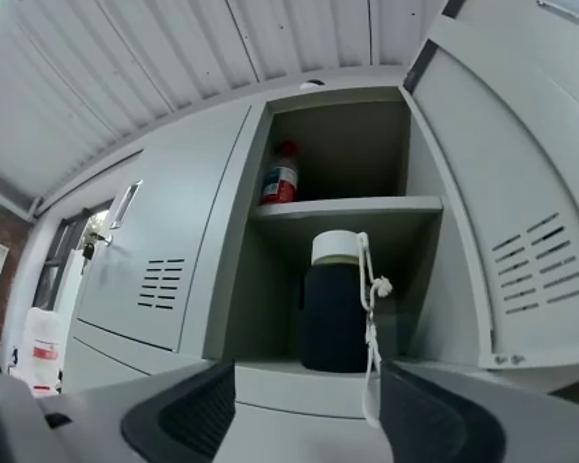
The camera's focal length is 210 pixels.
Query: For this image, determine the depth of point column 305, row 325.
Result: 20.6 centimeters
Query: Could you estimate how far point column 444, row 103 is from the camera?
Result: 21.1 centimeters
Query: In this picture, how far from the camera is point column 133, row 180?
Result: 37.8 centimeters
